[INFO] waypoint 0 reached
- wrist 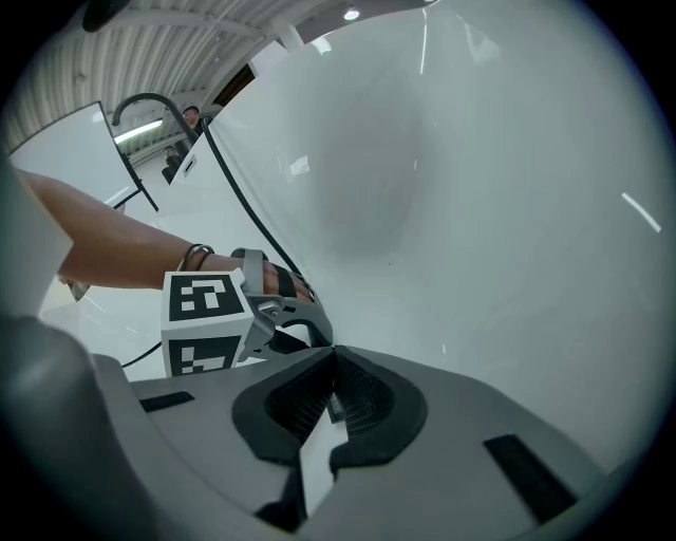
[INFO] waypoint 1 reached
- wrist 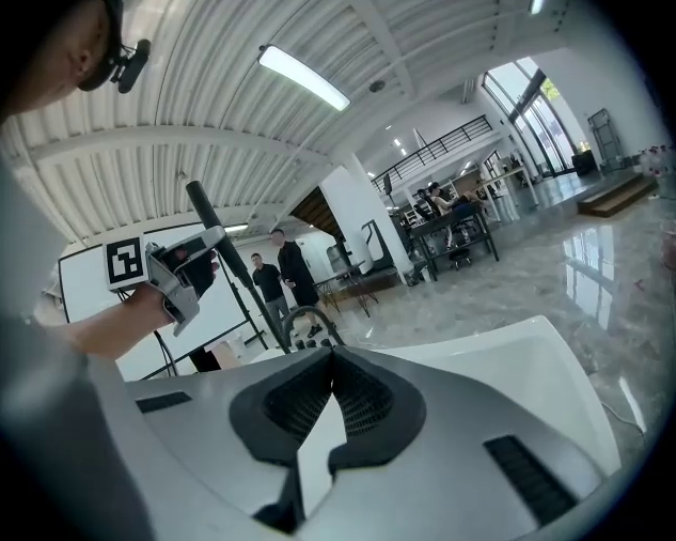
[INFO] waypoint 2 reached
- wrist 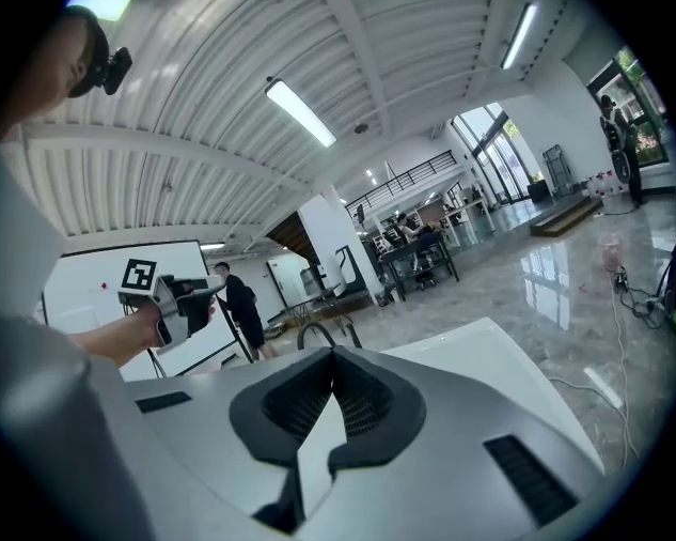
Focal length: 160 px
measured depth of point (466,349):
21.1 inches
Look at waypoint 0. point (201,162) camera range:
15.9 inches
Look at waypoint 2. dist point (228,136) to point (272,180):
41.3 inches
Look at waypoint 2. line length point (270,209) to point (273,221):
13.2 inches
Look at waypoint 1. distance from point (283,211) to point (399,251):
121.6 inches
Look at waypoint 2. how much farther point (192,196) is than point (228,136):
19.9 inches
